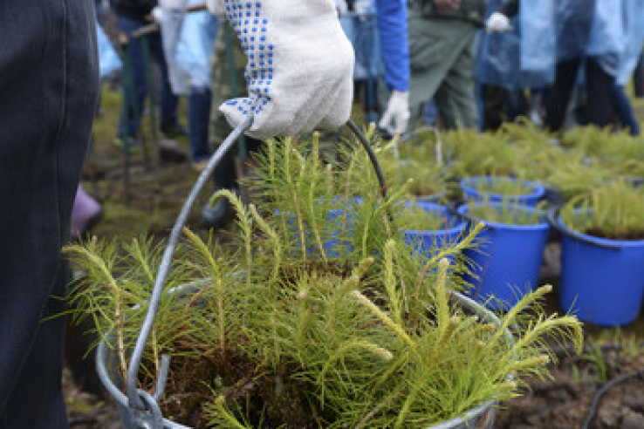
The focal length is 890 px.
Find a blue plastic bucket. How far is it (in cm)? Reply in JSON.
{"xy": [505, 259], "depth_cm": 263.7}
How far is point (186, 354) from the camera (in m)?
1.571
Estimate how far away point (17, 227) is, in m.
1.633
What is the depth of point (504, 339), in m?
1.544
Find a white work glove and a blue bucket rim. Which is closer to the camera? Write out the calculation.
White work glove: pixel (396, 112), depth: about 298.0 cm
Blue bucket rim: pixel (508, 225), depth: about 263.2 cm
Comparison: 263.2 < 298.0
Answer: blue bucket rim
